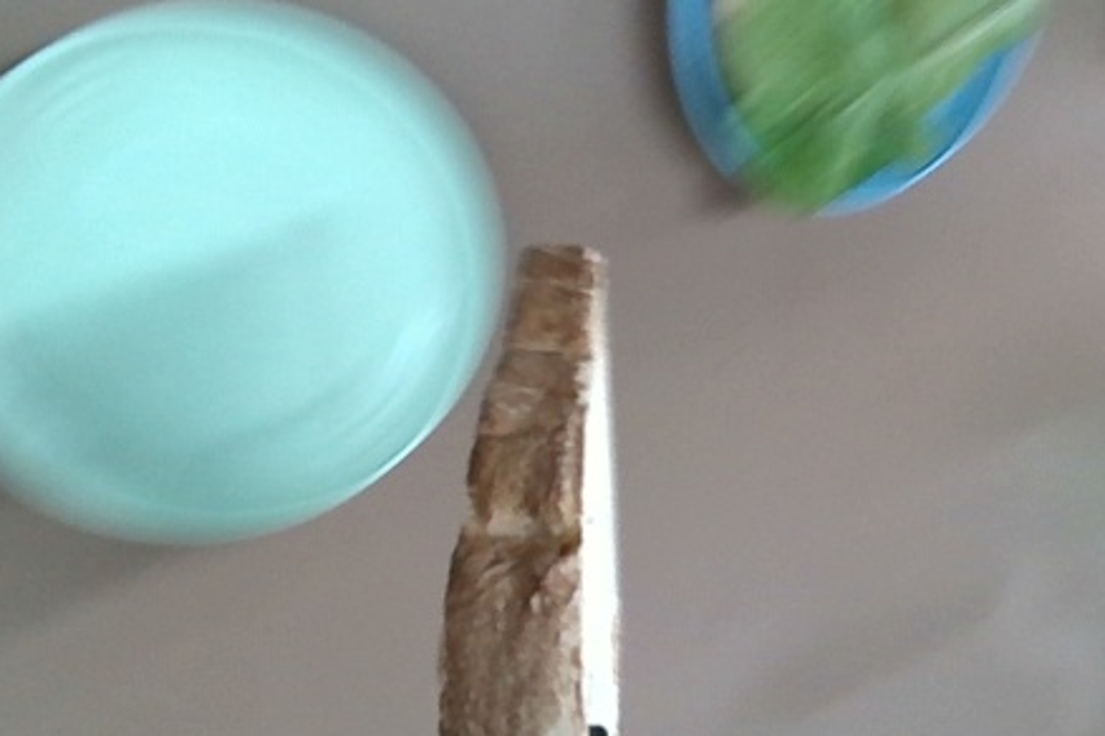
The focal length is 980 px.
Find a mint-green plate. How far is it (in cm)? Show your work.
Position in the image: (195, 263)
Endpoints: (5, 77), (392, 464)
Span in the image = √((392 - 5)² + (464 - 77)²) = 547 px
True span ≈ 19.9 cm
Distance from the camera = focal length × true span / span in the image = 980 × 19.9 / 547 = 35.7 cm
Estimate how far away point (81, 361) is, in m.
0.361
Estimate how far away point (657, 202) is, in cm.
45.3
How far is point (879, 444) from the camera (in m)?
0.589
